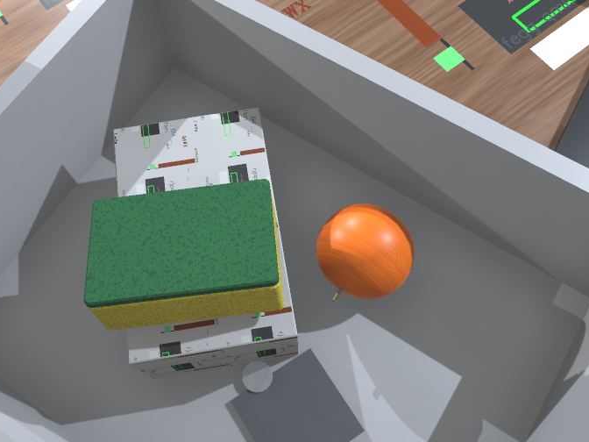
> Is the coin seen at (257, 376) more in the foreground than the sponge seen at (184, 255)? Write 1 for yes and 0 for no.
0
> Tell me the distance from the camera to the tile seen at (298, 406). Measure in millimetres.
411 millimeters
> Which sits further from the lens, pixel (129, 96) or pixel (98, 49)?
pixel (129, 96)
> In this picture, how far from the camera is pixel (341, 322)? Measure in millimetres.
436 millimeters
> Who's farther from the camera here, pixel (34, 169) or pixel (256, 196)?
pixel (34, 169)
